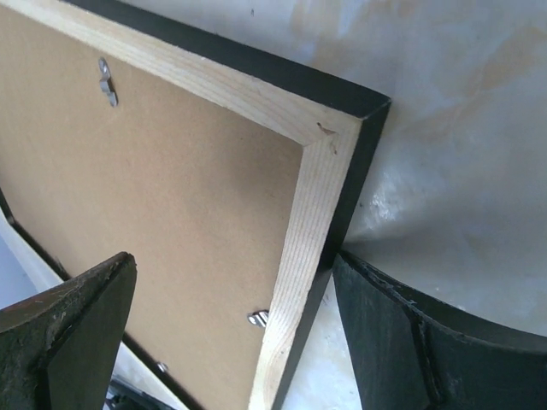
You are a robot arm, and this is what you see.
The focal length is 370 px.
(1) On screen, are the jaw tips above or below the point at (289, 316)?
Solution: above
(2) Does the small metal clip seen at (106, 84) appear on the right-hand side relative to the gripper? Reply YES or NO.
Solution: NO
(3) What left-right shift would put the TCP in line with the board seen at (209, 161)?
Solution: 11 mm left
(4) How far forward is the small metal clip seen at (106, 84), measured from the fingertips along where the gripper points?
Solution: 91 mm
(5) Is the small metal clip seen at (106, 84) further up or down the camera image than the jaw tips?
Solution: up
